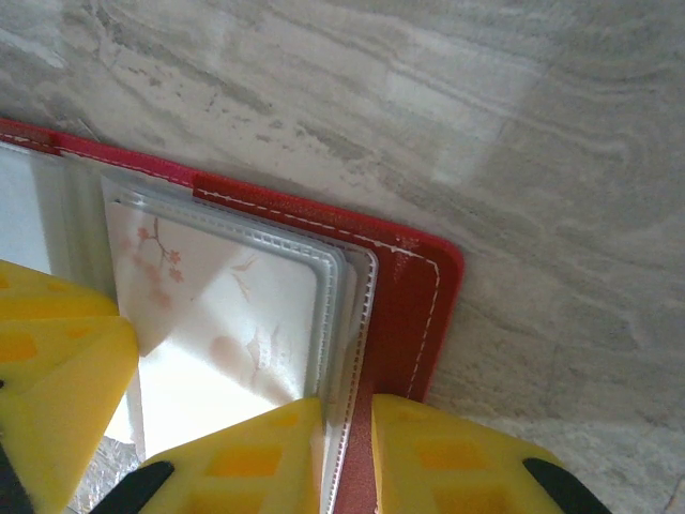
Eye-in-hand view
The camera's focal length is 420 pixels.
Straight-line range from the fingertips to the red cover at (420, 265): 4.0 centimetres.
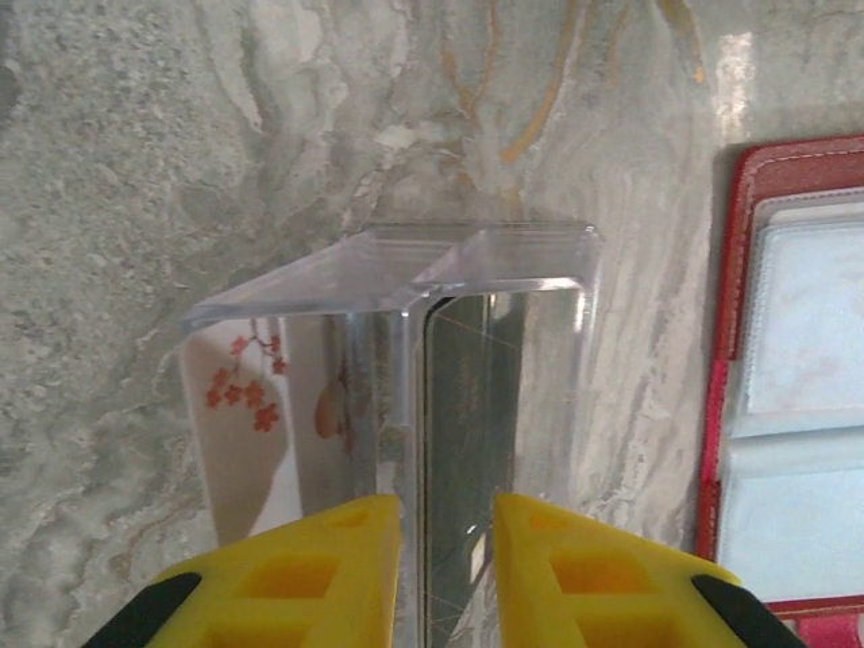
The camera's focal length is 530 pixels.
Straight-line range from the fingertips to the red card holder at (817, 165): 12.4 centimetres.
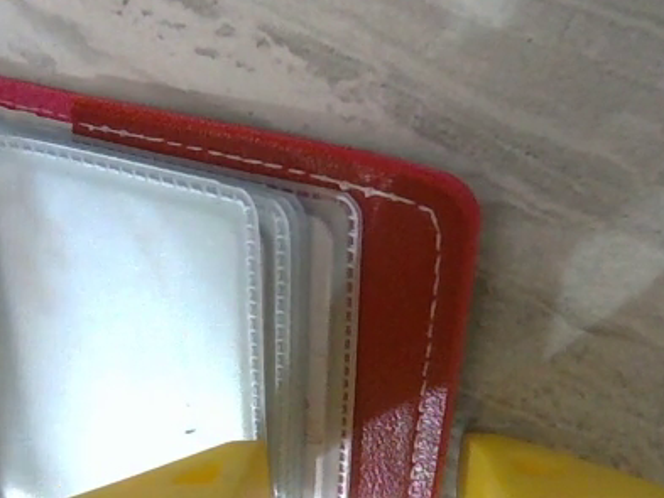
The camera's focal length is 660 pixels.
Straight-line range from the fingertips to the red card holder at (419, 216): 4.0 centimetres.
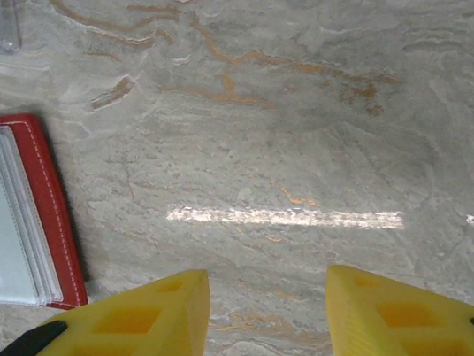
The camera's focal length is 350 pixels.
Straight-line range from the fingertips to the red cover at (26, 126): 13.5 centimetres.
